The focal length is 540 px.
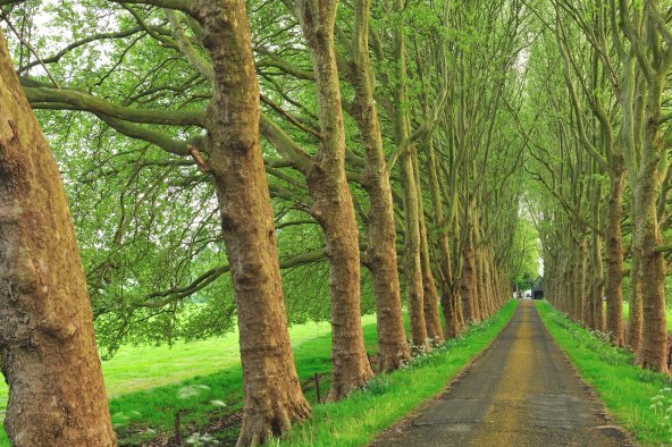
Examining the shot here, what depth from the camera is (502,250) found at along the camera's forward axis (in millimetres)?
53107

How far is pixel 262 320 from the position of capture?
7.32 meters

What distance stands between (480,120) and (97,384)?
2184 centimetres

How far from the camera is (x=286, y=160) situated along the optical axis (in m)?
12.2

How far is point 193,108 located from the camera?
1470 cm

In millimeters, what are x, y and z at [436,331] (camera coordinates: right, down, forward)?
(3637, 3924, 19072)

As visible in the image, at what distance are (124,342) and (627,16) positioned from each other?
46.0 ft

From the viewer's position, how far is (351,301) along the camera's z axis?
10.6m

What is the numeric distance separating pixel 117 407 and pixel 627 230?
23.3 meters

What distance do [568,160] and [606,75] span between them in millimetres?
7047

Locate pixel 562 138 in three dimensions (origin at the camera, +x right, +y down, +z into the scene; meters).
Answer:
(10.99, -4.08, 25.87)

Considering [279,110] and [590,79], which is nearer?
[279,110]

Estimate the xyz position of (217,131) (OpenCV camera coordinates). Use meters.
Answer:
(-1.60, -1.24, 7.42)

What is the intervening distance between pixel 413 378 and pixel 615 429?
4568mm

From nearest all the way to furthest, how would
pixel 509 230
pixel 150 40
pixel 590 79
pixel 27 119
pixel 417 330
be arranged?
pixel 27 119
pixel 150 40
pixel 417 330
pixel 590 79
pixel 509 230

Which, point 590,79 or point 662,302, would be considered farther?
point 590,79

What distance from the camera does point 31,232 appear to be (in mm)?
4745

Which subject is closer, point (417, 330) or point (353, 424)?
point (353, 424)

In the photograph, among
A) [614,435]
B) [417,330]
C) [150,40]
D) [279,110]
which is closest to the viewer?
[614,435]

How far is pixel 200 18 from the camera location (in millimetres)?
7289

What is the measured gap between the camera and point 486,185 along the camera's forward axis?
3357 cm

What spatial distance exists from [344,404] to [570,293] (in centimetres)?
3780

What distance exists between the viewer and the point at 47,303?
4.71 m
